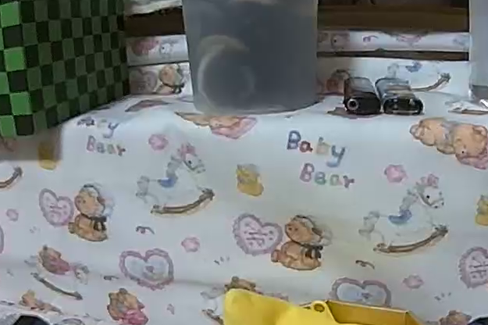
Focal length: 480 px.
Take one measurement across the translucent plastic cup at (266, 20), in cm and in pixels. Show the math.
Real size: about 7.7 cm
Endpoints: (185, 27), (315, 17)
Size in pixels = sqrt((315 - 185)^2 + (27 - 17)^2) = 130 px
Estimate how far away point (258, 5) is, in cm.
25.3
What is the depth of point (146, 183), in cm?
27.8
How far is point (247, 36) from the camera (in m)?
0.260
